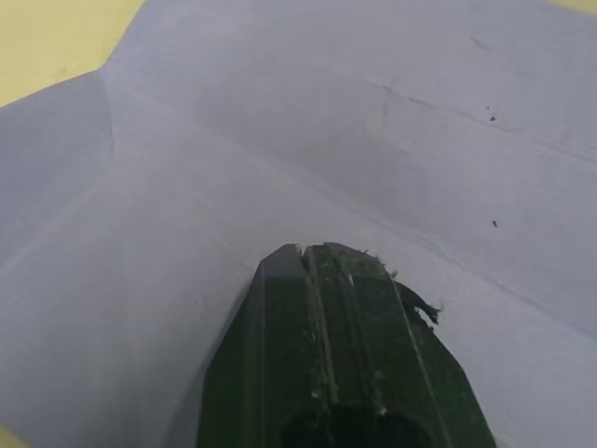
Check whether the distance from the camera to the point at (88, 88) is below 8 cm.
no
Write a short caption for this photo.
A dark green gripper points at a creased, pale sheet on a yellow surface.
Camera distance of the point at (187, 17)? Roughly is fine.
roughly 12 cm
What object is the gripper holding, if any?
Nothing clearly visible; its fingers look closed.
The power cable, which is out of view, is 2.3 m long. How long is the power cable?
2.3 m
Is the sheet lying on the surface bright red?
No, it's pale greyish-lavender.
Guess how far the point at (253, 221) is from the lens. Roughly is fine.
roughly 10 cm
